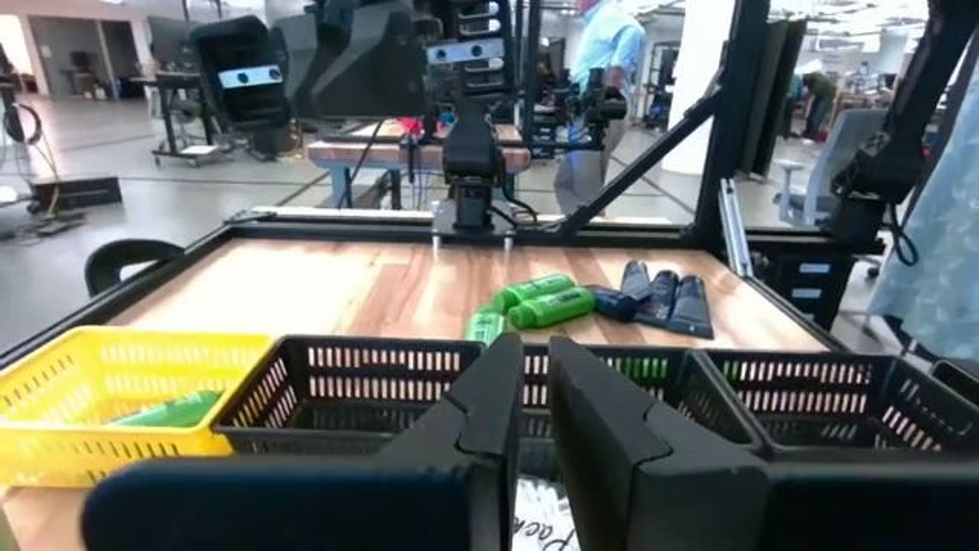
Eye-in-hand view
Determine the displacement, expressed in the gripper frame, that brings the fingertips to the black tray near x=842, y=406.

11.6 in to the right, then 7.7 in down, then 10.6 in forward

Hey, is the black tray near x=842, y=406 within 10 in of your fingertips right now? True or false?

false

